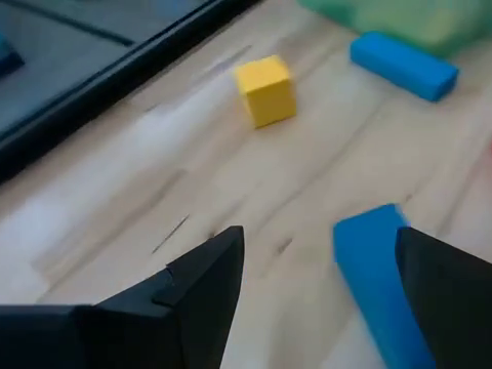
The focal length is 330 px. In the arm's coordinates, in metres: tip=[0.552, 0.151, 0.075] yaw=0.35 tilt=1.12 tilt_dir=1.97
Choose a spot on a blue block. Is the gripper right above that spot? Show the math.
Blue block: at (375, 277)
Where the gripper would land: (325, 311)
Offset right in the picture: about 0.019 m
Offset up in the picture: about 0.000 m
Picture right, in the arm's axes = (cos(yaw), sin(yaw)) = (cos(0.35), sin(0.35)) = (0.939, 0.343)
Picture up, in the arm's axes = (-sin(yaw), cos(yaw)) = (-0.343, 0.939)
Move = offset right * picture right + offset up * picture up = 0.019 * (0.939, 0.343) + 0.000 * (-0.343, 0.939) = (0.018, 0.007) m
Target = tip + move = (0.552, 0.151) + (0.018, 0.007) = (0.570, 0.158) m
Distance to move = sqrt(0.018^2 + 0.007^2) = 0.019 m
Lined up (within 0.02 m)? 0.019 < 0.02, so yes
